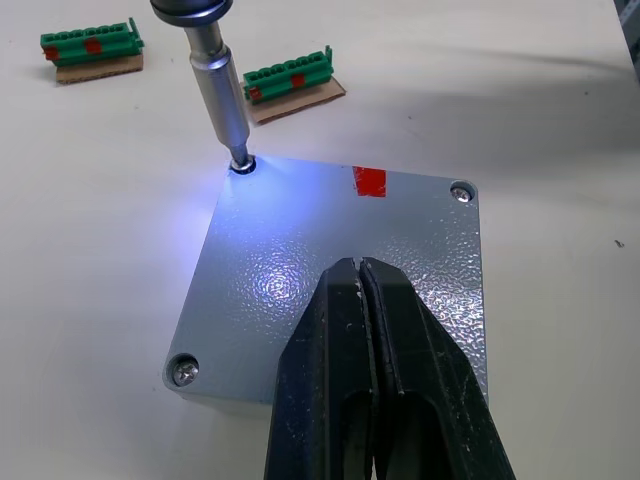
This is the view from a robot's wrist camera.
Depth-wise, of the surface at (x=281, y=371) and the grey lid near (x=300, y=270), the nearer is the surface at (x=281, y=371).
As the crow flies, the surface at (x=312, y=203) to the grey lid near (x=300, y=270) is 2.1 centimeters.
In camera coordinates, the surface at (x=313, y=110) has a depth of 20.8 centimeters.
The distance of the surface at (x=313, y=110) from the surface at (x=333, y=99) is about 1.3 centimeters.
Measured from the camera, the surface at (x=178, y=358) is 9.4 centimeters away.
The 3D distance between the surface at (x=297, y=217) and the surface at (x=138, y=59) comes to 17.2 centimeters.
